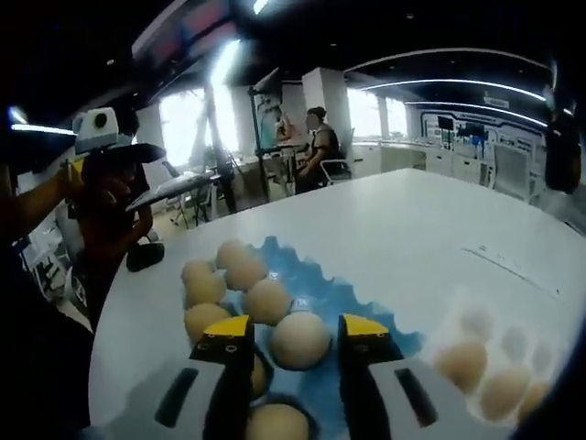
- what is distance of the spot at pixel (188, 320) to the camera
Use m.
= 0.12
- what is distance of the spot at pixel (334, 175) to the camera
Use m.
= 1.88
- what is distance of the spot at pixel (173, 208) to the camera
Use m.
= 3.57
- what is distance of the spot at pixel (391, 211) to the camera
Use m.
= 0.38
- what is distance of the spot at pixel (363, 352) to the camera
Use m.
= 0.06
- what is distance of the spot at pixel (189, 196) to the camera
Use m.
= 1.83
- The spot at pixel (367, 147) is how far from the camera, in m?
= 2.78
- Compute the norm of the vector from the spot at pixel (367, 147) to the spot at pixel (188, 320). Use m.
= 3.23
